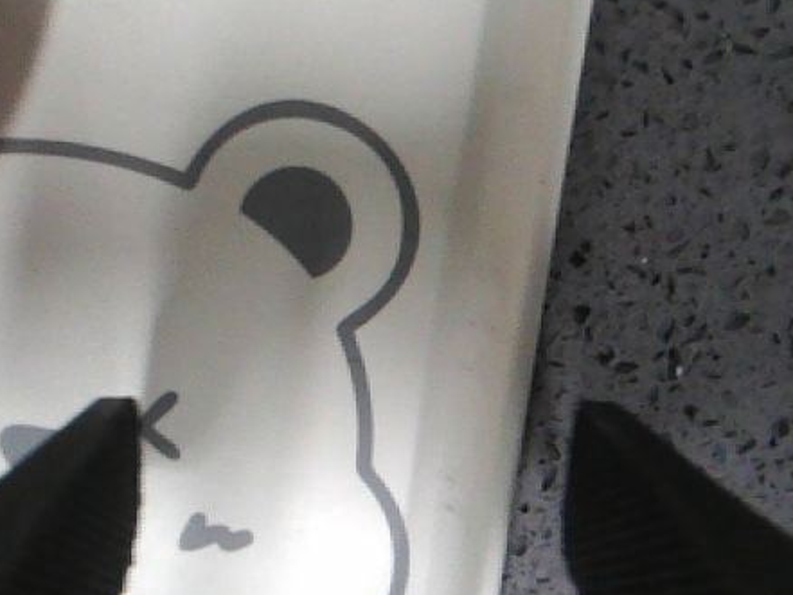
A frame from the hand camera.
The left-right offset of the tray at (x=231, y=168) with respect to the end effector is 19 mm left.
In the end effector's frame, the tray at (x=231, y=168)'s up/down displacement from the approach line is 34 mm up.
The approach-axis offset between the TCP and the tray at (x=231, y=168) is 27 mm.
